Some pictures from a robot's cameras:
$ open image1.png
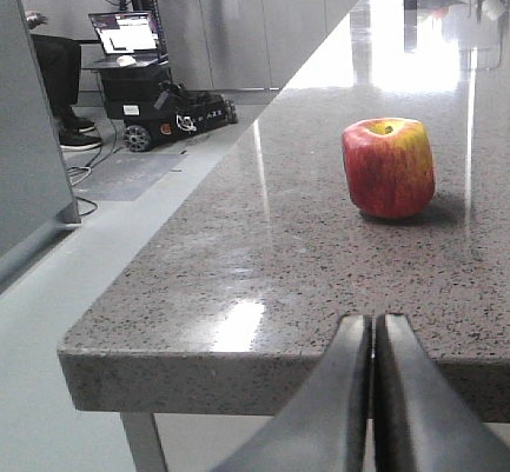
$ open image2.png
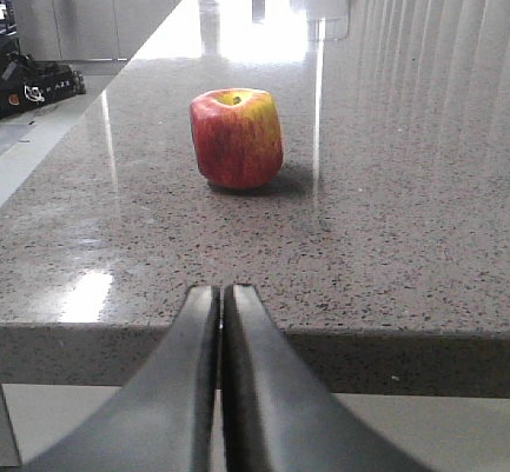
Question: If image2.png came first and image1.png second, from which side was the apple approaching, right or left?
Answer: left

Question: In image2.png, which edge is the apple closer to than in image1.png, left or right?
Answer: left

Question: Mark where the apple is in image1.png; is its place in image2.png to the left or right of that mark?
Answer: left

